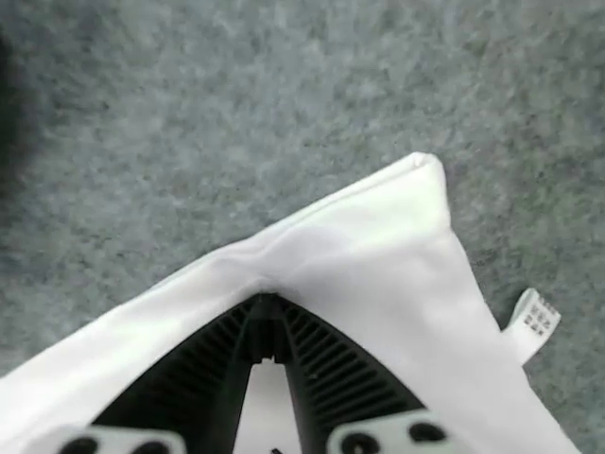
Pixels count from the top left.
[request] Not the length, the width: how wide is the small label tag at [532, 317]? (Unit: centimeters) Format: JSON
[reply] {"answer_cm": 1.4}
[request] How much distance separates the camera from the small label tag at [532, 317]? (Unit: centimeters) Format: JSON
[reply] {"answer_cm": 12.1}
